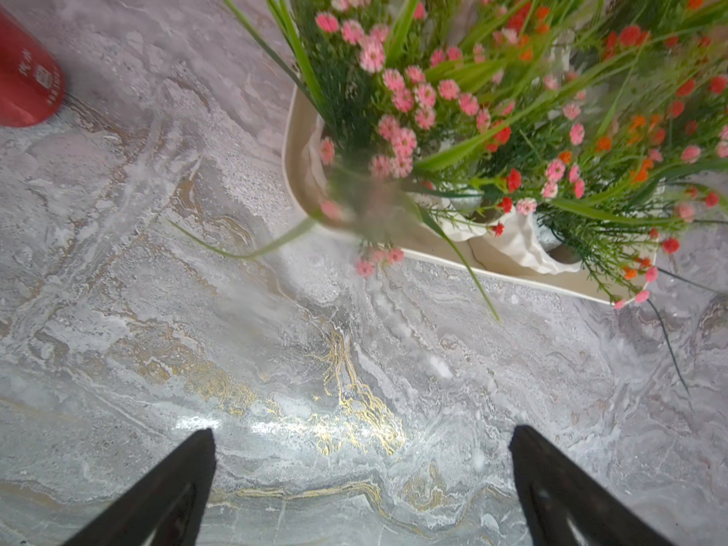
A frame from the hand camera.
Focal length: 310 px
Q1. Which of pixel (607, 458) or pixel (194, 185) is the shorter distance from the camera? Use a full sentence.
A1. Out of pixel (607, 458) and pixel (194, 185), closest to the camera is pixel (194, 185).

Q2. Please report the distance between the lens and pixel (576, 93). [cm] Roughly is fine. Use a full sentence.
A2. Pixel (576, 93) appears at a camera distance of 18 cm.

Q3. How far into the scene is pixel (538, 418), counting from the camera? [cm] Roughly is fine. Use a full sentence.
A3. The camera is separated from pixel (538, 418) by 36 cm.

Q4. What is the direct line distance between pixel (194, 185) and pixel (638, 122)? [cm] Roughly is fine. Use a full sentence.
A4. Pixel (638, 122) lies at a distance from pixel (194, 185) of about 33 cm.

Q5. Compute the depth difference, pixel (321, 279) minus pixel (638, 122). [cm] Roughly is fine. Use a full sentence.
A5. How much farther pixel (321, 279) is than pixel (638, 122) from the camera: 10 cm.

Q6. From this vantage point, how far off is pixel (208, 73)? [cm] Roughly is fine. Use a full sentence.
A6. The camera is separated from pixel (208, 73) by 26 cm.

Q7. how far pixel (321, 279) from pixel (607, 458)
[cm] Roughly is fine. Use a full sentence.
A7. A straight line from pixel (321, 279) to pixel (607, 458) would be 43 cm long.

